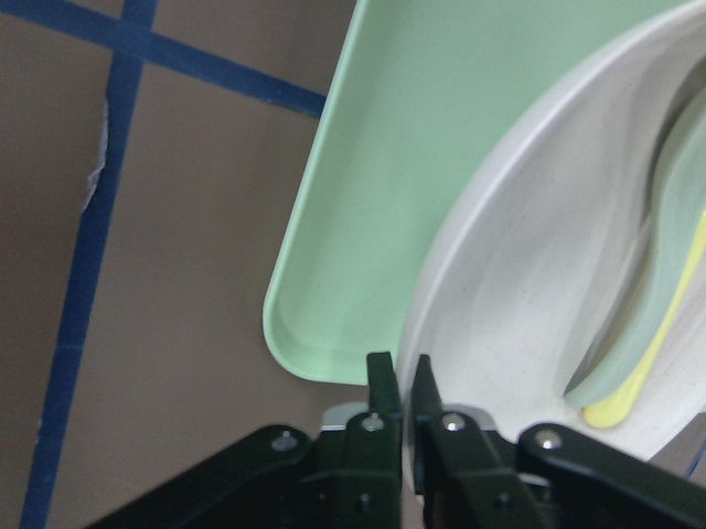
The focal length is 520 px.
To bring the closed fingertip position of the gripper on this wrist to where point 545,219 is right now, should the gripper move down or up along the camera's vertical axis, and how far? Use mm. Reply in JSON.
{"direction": "up", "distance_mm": 51}

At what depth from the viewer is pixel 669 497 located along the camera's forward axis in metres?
0.088

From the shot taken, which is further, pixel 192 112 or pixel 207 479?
pixel 192 112

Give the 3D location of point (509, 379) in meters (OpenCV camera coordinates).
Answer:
(0.051, 0.041, 0.181)

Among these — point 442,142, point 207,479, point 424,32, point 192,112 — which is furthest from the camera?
point 442,142

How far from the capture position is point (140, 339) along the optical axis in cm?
21.4

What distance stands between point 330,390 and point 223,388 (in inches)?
2.10

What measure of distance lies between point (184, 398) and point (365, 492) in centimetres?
17.0

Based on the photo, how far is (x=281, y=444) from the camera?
106mm

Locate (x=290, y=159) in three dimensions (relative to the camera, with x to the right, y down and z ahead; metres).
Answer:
(-0.029, -0.042, 0.211)

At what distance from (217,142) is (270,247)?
0.049 m

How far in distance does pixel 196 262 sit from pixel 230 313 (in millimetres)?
28

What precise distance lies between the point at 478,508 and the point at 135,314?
171 millimetres

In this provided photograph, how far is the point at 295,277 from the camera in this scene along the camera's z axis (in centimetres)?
22.9

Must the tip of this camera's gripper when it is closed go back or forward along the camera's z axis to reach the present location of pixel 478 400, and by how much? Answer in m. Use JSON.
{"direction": "forward", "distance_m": 0.021}

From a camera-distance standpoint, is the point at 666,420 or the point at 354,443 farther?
the point at 666,420

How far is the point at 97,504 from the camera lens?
23.3 cm

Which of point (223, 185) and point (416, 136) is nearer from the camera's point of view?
point (223, 185)

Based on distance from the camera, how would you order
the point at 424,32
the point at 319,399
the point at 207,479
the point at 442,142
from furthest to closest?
the point at 319,399
the point at 442,142
the point at 424,32
the point at 207,479

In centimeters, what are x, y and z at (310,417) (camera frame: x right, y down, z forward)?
(-2.6, 7.8, 26.1)

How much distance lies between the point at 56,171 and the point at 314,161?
0.093 meters

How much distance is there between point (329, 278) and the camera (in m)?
0.236

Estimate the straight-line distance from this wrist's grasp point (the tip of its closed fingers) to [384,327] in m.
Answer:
0.097

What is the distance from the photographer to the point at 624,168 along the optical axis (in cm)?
15.2

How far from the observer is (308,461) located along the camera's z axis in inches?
4.10

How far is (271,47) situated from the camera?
0.635 ft

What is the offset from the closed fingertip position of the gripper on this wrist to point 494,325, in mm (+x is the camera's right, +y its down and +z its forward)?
(31, -19, 5)
